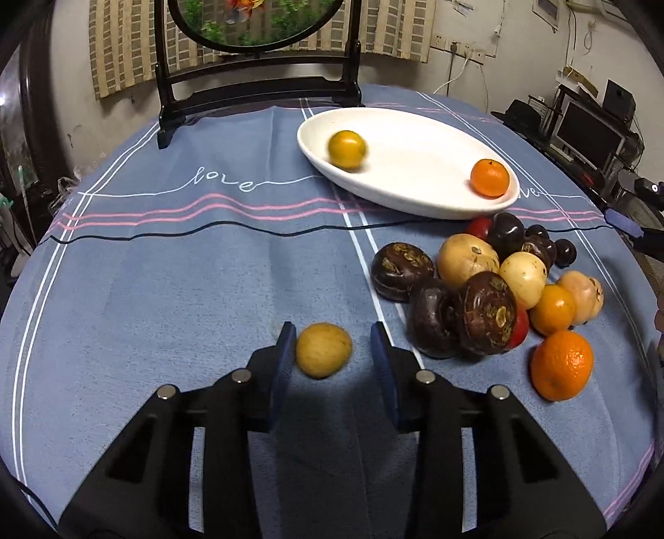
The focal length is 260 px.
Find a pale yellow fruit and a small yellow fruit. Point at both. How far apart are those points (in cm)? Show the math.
Pale yellow fruit: at (323, 348), depth ≈ 11.2 cm
Small yellow fruit: at (347, 148), depth ≈ 22.2 cm
Difference across the image ≈ 14.7 cm
Depth difference = 22.2 - 11.2 = 11.0 cm
Distance = sqrt(difference across the image^2 + depth difference^2) = sqrt(14.7^2 + 11.0^2) = 18.4 cm
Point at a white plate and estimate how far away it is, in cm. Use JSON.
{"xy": [416, 169], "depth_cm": 26.2}
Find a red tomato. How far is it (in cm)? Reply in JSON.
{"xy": [522, 326], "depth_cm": 11.8}
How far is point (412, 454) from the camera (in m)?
0.09
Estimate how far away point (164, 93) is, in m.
0.29
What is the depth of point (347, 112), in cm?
31.1
